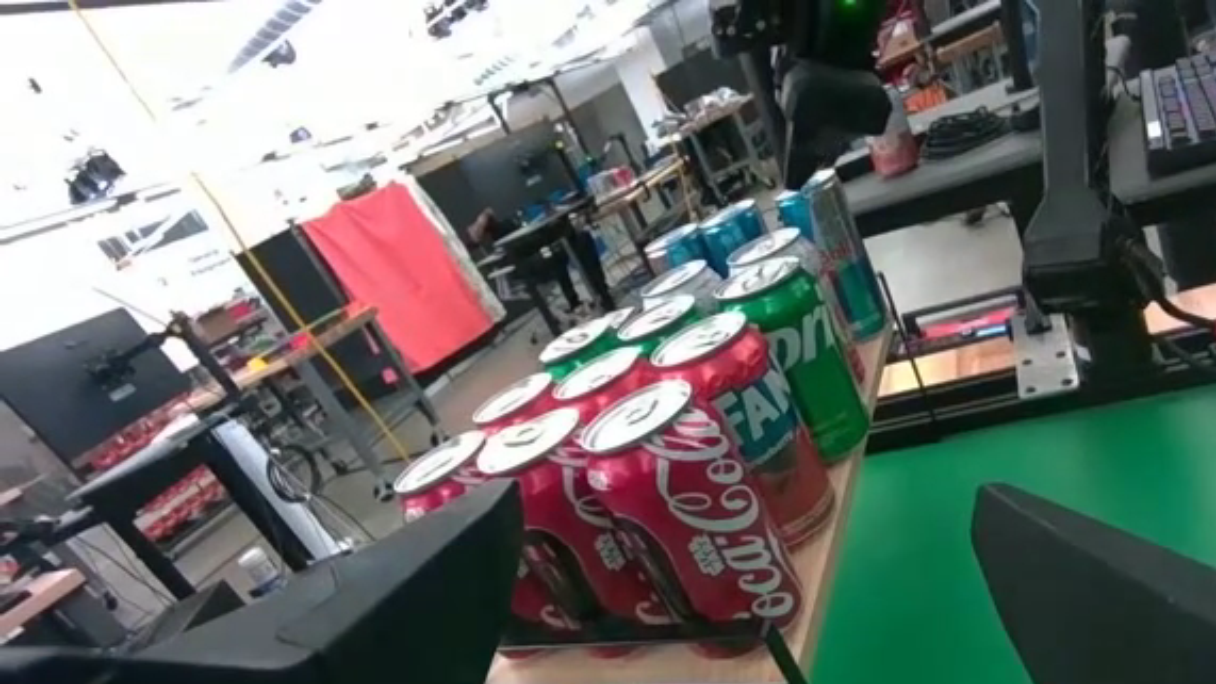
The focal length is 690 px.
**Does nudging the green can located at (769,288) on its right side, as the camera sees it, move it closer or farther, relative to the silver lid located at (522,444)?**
closer

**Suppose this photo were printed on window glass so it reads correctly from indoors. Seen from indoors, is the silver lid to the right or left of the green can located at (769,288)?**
left

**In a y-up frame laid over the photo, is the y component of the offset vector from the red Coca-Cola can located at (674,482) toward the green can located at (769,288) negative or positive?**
positive

